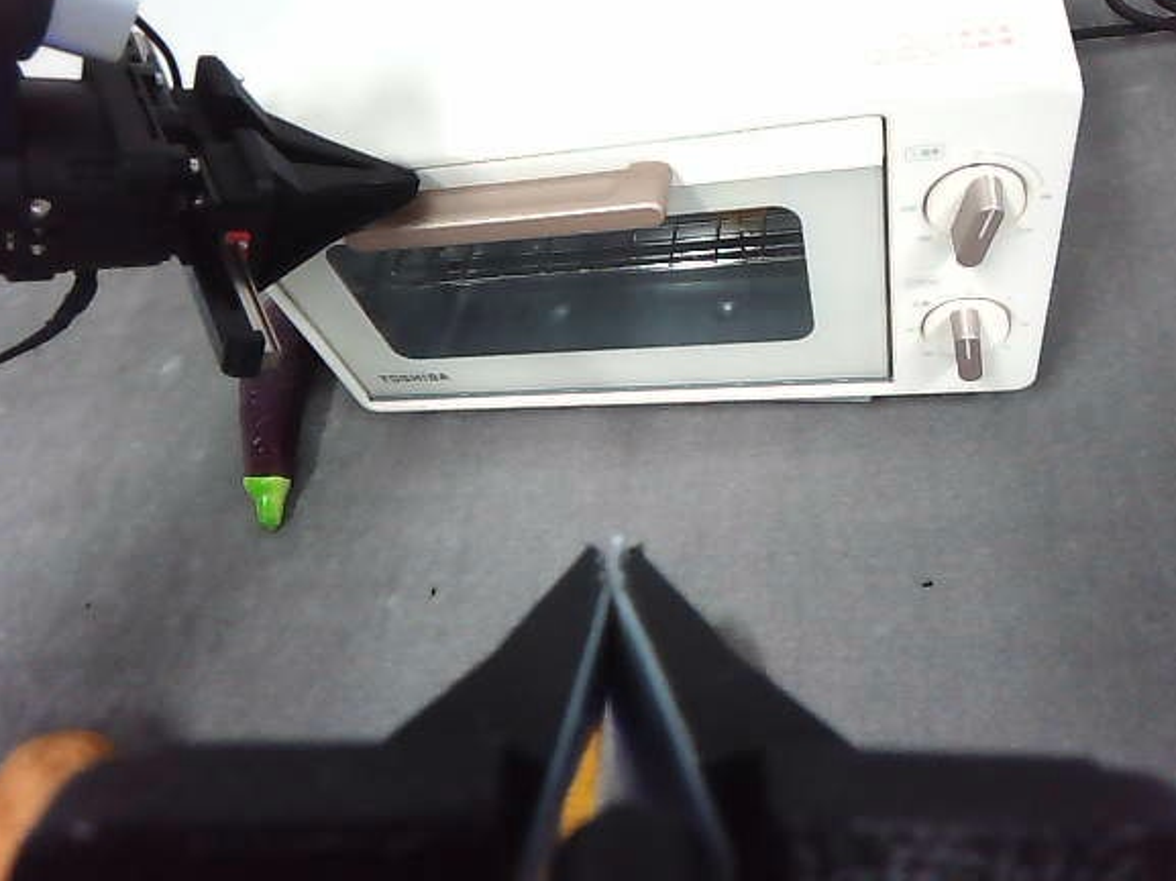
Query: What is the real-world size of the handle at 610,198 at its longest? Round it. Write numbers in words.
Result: Twelve centimetres.
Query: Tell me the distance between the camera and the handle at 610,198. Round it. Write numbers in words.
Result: Thirty-five centimetres.
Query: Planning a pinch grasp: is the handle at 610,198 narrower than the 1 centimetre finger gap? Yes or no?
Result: No.
